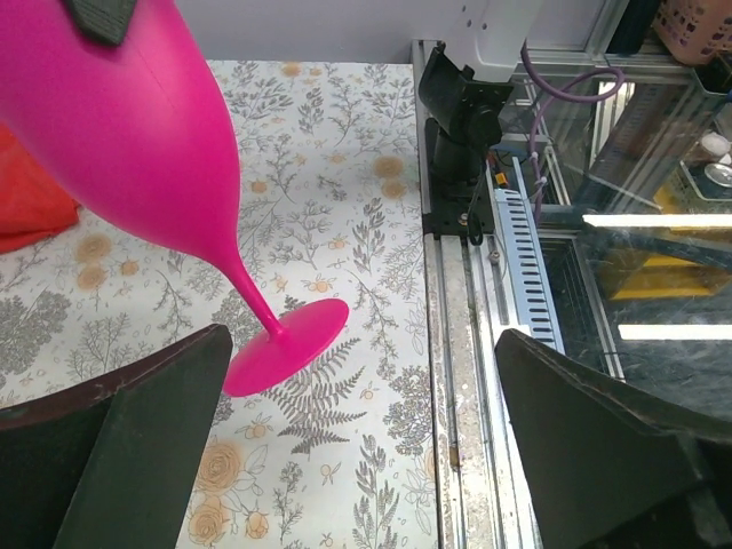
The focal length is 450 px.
What's the camera-distance offset of the point at (296, 132) beyond the point at (448, 168)?
8.6 cm.
Depth of the point at (281, 96) from the viewer?
64.6 cm.
Please estimate how far the point at (296, 132) lies from the point at (281, 96).
8.4 cm.
Do you think the point at (422, 459) or the point at (34, 492) is closer to the camera?
The point at (34, 492).
Would you say the point at (486, 272) lies more than 20 cm from where the camera is?
Yep.
